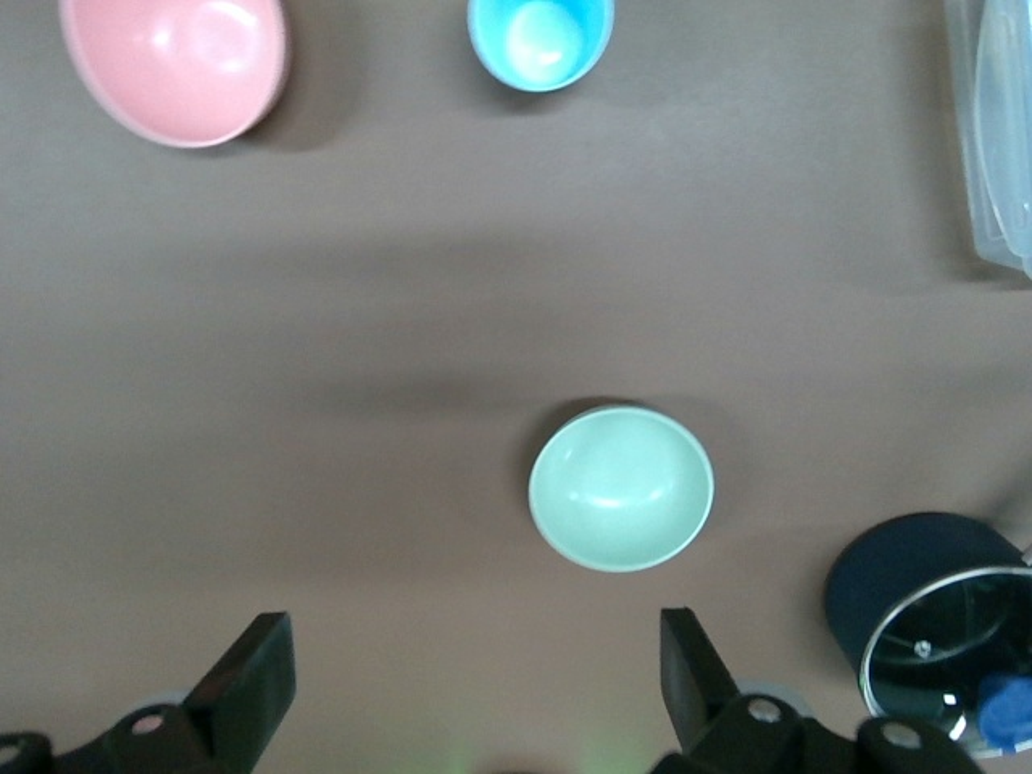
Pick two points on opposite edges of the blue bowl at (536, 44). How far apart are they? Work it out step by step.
Actual size: about 8.0 cm
Opposite edges: (473, 45), (605, 45)
Apparent size = 605 - 473 = 132 px
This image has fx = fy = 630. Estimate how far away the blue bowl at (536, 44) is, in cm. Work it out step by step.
Depth = focal length * actual size / apparent size = 630 * 8.0 / 132 = 38.2 cm
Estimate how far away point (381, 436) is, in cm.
51.4
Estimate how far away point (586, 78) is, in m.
0.416
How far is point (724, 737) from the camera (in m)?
0.097
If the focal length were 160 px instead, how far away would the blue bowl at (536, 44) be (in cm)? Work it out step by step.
Depth = focal length * actual size / apparent size = 160 * 8.0 / 132 = 9.7 cm
